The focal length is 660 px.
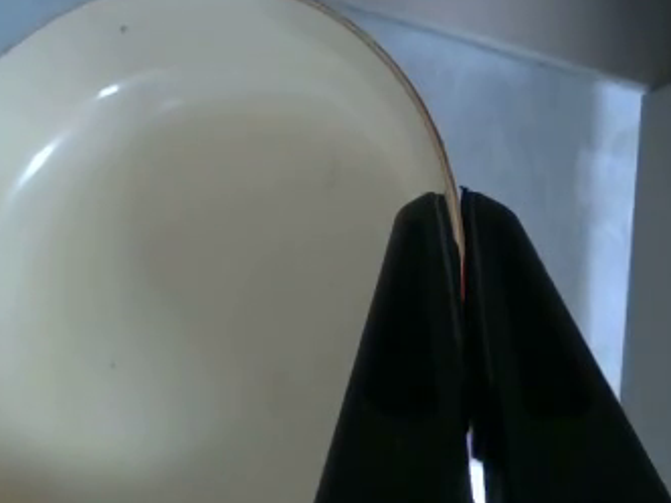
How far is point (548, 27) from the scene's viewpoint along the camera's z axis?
55.6cm

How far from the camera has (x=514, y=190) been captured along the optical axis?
0.666 metres

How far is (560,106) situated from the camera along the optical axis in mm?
652

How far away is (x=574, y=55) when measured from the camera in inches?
21.87

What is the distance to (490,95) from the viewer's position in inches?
25.96

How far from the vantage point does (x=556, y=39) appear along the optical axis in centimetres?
55.6

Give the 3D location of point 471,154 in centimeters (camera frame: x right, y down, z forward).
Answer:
(14.2, -10.0, 66.8)

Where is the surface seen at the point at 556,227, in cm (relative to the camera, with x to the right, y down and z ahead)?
(23.0, -2.5, 66.4)

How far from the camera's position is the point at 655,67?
54.6 cm

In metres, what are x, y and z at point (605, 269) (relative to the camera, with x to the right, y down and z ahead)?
(0.281, 0.019, 0.661)

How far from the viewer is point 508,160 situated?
664mm

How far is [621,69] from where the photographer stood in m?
0.553
